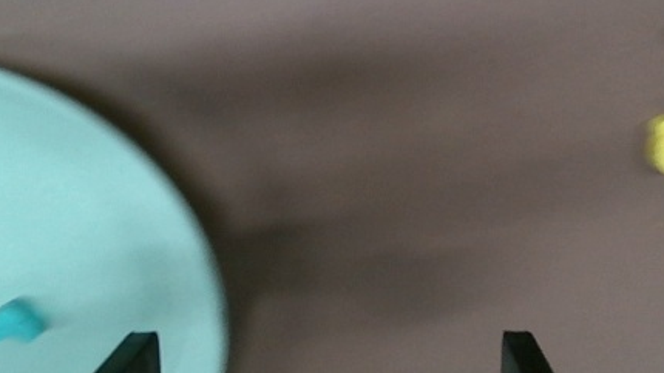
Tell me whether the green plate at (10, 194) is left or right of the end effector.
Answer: Left.
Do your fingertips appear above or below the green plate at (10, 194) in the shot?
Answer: Below.
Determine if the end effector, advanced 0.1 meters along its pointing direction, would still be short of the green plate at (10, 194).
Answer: No.
